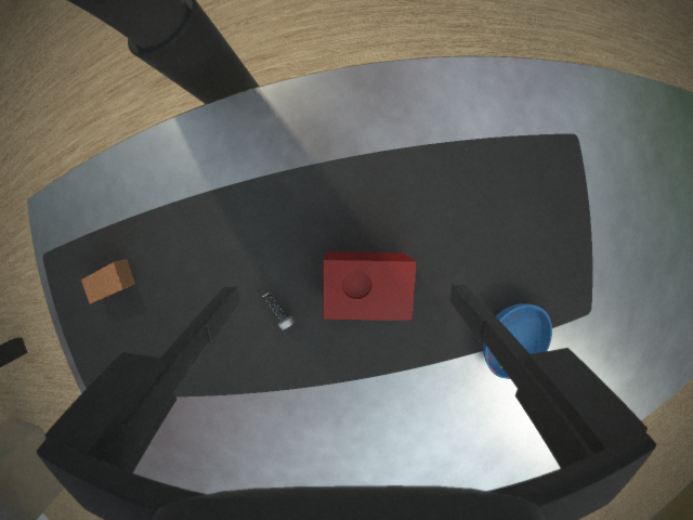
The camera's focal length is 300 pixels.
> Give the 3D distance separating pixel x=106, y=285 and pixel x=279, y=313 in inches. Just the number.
8
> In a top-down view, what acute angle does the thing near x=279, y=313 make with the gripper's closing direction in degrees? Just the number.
57
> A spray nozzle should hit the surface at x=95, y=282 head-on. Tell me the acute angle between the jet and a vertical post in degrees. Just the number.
0
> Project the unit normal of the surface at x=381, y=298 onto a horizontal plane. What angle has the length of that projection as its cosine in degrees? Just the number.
90
